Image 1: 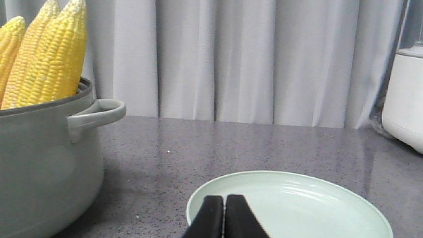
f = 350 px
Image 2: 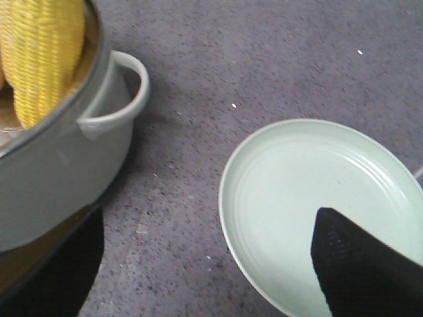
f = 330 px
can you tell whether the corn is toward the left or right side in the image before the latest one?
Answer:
left
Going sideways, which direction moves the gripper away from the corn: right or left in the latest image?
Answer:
right
